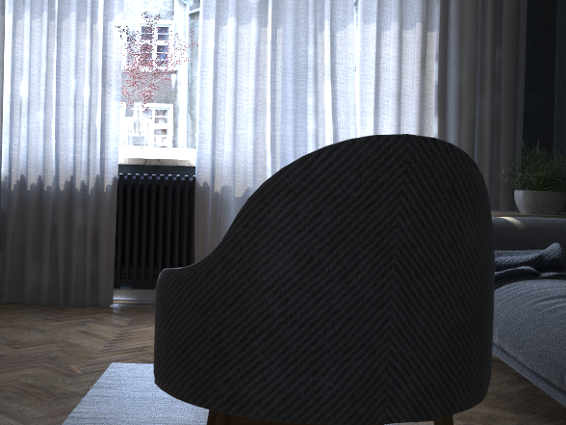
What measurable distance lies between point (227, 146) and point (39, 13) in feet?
4.20

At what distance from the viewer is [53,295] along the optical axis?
477cm

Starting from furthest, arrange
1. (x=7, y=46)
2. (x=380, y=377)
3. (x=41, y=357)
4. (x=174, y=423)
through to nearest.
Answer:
(x=7, y=46) → (x=41, y=357) → (x=174, y=423) → (x=380, y=377)

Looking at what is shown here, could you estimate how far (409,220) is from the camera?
1327 mm

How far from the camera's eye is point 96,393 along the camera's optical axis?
2.87 meters

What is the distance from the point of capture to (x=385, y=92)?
4728 millimetres

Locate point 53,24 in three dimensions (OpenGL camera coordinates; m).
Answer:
(-1.27, 1.04, -4.67)

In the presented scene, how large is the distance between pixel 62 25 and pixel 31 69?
299 millimetres

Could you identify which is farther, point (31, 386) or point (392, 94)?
point (392, 94)

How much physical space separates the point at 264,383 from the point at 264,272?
0.18 metres

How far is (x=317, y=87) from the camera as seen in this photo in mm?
4692

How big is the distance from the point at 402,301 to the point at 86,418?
1527mm

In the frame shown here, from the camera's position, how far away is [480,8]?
4761mm

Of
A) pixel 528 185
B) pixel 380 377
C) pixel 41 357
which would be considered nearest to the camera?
pixel 380 377

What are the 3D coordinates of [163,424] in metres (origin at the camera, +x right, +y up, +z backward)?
(-0.35, -0.62, -2.54)

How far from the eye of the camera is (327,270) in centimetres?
132

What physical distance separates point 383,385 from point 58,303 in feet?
12.2

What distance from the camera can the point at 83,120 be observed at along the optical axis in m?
4.72

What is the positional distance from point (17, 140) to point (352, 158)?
3.77 metres

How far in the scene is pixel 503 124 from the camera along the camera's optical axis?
4.75 m

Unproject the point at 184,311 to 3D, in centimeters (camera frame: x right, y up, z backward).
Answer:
(-17, -17, -145)

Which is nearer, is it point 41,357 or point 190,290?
point 190,290

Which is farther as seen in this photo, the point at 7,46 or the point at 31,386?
the point at 7,46
